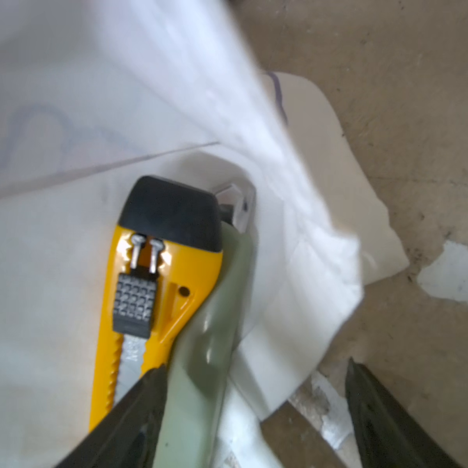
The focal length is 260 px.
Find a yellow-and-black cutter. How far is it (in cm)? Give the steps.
Pixel: (166, 247)
Edge pixels: (103, 300), (192, 315)
Size in pixels = sqrt((192 - 103)^2 + (315 - 300)^2) = 90 px
True size ≈ 3.3 cm
Depth = focal length * true size / size in pixels = 260 * 3.3 / 90 = 9.5 cm
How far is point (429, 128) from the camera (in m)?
0.105
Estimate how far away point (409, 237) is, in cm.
10.4
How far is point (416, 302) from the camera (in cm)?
10.1
